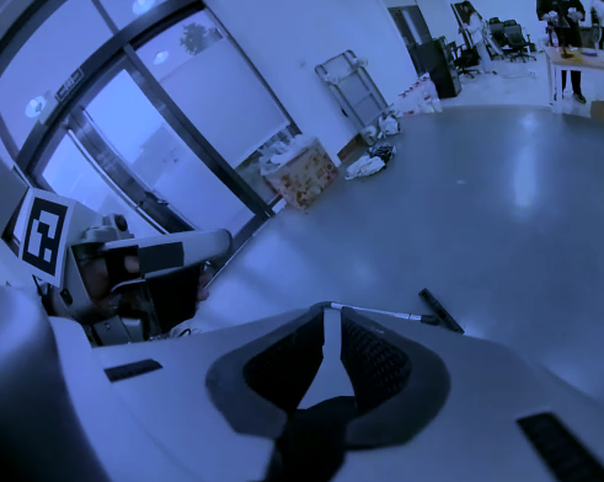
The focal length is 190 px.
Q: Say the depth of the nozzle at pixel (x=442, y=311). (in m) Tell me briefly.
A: The camera is 0.58 meters from the nozzle at pixel (x=442, y=311).
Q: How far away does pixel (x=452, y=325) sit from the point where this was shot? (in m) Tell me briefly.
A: Approximately 0.53 meters.
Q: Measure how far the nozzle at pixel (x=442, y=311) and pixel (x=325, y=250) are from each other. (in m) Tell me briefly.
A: ~0.81 meters
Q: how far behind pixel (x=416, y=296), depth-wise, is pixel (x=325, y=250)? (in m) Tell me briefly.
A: About 0.56 meters.
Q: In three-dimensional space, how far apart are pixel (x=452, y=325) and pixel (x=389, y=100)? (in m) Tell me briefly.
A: Best guess: 2.67 meters.
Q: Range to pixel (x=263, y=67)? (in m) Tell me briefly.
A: I'd estimate 1.37 meters.
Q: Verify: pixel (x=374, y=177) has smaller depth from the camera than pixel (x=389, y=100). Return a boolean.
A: True
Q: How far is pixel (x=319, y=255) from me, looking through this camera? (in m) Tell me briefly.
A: 1.28 meters from the camera.
